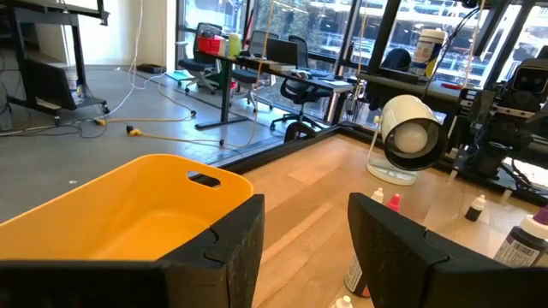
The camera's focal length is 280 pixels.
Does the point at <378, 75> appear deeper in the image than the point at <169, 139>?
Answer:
No.
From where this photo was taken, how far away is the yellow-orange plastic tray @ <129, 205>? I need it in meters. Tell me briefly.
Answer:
0.3 m, roughly.
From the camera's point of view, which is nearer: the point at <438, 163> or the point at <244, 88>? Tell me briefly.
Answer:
The point at <438, 163>, I think.
